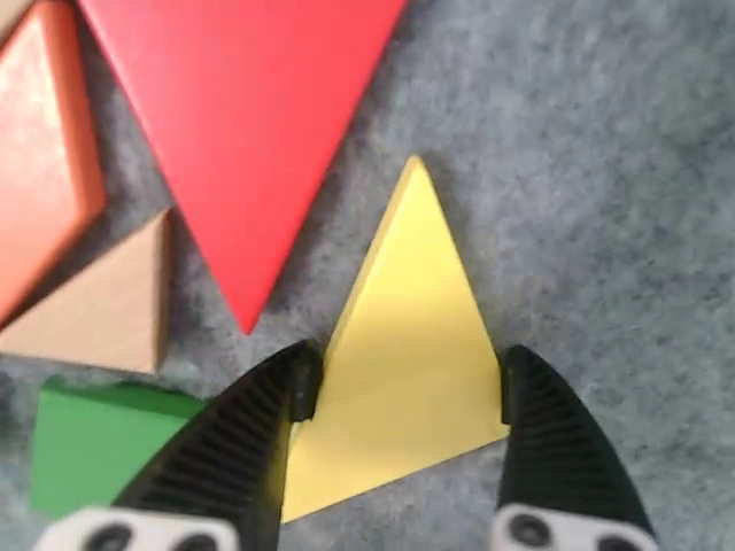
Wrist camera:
**Question:** What is the distance between the camera and the yellow triangle at x=414, y=277?
**Answer:** I'd estimate 10.4 centimetres.

**Question:** how far is the red triangle at x=242, y=115 from the yellow triangle at x=414, y=277 in real life
**Answer:** Estimated: 4.4 centimetres.

**Question:** Is the camera more than 14 centimetres away from the red triangle at x=242, y=115?
**Answer:** no

**Question:** In this picture, how far from the camera is the spot at x=360, y=36?
**Answer:** Around 8.6 centimetres.

**Question:** how far is the spot at x=142, y=491 from the spot at x=330, y=310 in real life
**Answer:** I'd say 4.8 centimetres.

